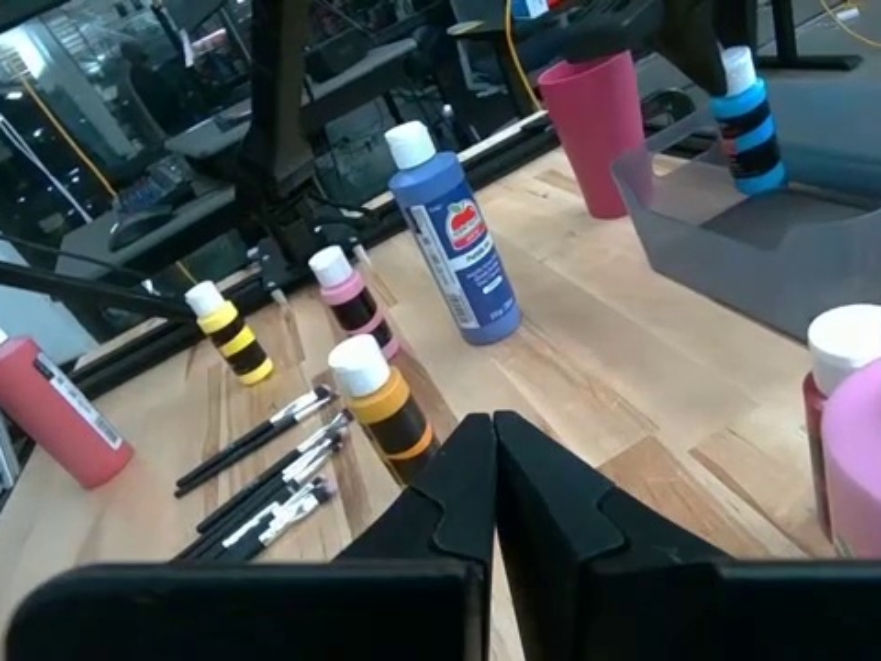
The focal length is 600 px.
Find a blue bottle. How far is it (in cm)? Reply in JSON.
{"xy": [428, 184], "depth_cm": 38.4}
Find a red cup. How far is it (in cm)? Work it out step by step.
Position in the image: (588, 90)
Endpoints: (564, 148), (640, 122)
Apparent size = √((640 − 564)² + (148 − 122)²) = 80 px
Actual size ≈ 6.5 cm
Distance = focal length × actual size / apparent size = 600 × 6.5 / 80 = 48.8 cm
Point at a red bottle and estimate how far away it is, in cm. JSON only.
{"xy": [13, 369], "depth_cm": 45.7}
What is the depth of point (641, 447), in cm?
31.3
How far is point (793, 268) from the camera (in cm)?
31.0
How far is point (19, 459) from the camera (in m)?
0.63
